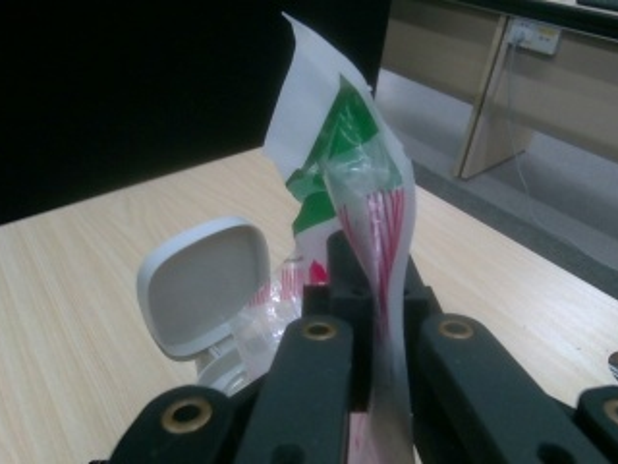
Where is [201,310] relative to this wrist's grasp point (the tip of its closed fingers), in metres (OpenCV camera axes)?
(-0.071, 0.037, 0.122)

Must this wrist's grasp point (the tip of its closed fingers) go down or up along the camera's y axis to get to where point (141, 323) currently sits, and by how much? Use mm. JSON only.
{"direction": "down", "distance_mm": 78}

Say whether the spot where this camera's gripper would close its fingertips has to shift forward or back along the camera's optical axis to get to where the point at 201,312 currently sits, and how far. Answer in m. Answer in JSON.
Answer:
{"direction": "forward", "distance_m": 0.122}

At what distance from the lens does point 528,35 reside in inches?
54.62

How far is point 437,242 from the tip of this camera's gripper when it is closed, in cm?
41.4

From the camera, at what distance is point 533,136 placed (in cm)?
210.1

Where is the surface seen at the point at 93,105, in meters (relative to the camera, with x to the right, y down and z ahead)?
(-0.373, -0.220, 0.737)

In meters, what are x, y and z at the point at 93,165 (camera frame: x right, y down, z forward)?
(-0.395, -0.122, 0.780)

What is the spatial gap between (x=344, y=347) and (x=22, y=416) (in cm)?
35.3

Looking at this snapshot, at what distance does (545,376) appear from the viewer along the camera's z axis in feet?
1.192

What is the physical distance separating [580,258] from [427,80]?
0.907 metres

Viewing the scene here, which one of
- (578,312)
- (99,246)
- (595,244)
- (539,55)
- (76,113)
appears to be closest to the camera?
(578,312)

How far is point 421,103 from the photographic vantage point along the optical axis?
2219 mm

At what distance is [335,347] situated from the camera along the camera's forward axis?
0.066 metres

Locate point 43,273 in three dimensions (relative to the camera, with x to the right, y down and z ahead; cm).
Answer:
(-26.9, 4.2, 43.2)

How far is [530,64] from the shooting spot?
4.734 ft

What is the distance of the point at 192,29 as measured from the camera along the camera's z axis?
80.0 cm

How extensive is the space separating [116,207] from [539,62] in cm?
147.6

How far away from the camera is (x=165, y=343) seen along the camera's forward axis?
226mm

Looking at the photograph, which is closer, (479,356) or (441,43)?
(479,356)

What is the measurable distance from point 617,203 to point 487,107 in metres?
0.763

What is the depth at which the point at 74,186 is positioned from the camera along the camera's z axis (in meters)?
0.772

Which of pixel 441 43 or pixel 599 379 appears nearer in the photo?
pixel 599 379

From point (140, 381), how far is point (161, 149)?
0.608m

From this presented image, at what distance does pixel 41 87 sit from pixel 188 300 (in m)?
0.636

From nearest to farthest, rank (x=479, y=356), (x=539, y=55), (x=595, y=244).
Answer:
(x=479, y=356)
(x=539, y=55)
(x=595, y=244)

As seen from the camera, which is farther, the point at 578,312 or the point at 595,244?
the point at 595,244
